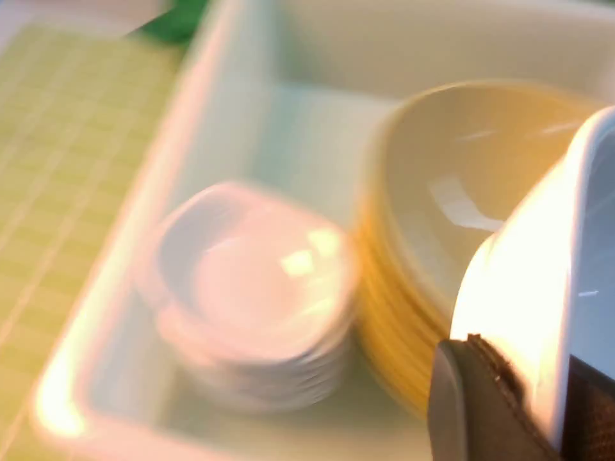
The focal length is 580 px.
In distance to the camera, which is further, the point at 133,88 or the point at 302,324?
the point at 133,88

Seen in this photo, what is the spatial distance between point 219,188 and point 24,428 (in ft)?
0.764

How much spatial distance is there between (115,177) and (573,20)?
1.471 ft

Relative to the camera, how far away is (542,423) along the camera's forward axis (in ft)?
0.317

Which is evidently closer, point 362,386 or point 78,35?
point 362,386

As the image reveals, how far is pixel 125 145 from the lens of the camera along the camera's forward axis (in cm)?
57.9

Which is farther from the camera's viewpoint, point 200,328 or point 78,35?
point 78,35

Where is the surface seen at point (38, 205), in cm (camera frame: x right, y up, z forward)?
(-25.1, 2.3, 52.8)

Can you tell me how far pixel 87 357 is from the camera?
0.313m

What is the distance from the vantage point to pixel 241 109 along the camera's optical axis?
52.1 centimetres

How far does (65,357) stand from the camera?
309 millimetres

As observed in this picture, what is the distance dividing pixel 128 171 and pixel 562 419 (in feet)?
1.697

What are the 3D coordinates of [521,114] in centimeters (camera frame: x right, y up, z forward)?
(14.4, 7.8, 40.3)

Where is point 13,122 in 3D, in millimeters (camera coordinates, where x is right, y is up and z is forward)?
(-304, 112, 586)

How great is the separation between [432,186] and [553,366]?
304 mm

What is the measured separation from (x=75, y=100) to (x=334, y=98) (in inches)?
10.96

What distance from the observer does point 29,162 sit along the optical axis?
1.829 ft

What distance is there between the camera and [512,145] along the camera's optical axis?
41.0cm

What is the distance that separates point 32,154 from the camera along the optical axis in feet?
1.847

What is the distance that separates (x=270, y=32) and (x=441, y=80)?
0.184 metres

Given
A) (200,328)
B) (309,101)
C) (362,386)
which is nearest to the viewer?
(200,328)

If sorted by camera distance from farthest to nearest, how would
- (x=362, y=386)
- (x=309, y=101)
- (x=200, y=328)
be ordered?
1. (x=309, y=101)
2. (x=362, y=386)
3. (x=200, y=328)

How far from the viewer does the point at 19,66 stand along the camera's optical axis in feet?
2.087
